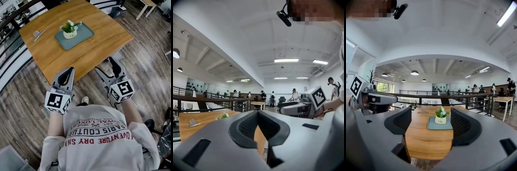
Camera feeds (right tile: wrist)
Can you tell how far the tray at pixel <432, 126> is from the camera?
0.43 metres
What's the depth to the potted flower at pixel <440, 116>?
0.50 metres
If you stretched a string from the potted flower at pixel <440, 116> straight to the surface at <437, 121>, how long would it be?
0.07 metres
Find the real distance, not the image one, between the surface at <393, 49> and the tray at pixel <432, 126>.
2.65 metres
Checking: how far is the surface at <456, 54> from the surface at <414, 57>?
1.31 metres
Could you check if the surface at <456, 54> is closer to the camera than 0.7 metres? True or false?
false
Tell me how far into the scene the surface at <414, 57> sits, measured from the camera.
1.46 metres
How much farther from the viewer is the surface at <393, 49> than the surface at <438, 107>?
0.49 metres
